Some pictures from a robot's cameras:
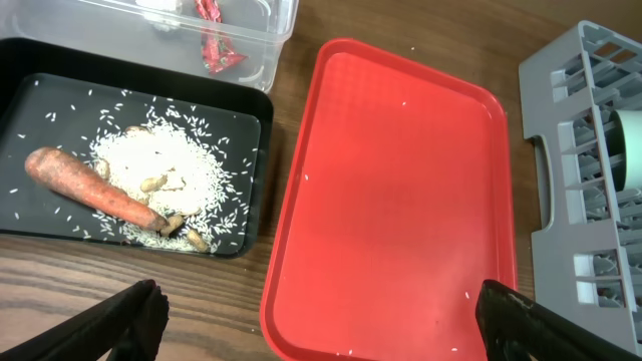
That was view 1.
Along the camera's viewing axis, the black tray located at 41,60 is 12.8 inches out.
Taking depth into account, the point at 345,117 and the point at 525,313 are 14.4 inches apart.
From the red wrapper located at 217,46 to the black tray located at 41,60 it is 7.0 inches.
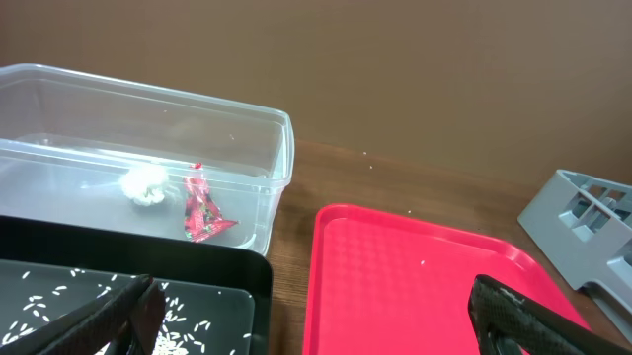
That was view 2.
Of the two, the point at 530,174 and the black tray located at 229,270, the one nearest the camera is the black tray located at 229,270.
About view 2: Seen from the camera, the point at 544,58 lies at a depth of 21.6 inches.
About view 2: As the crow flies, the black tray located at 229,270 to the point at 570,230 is 17.5 inches.
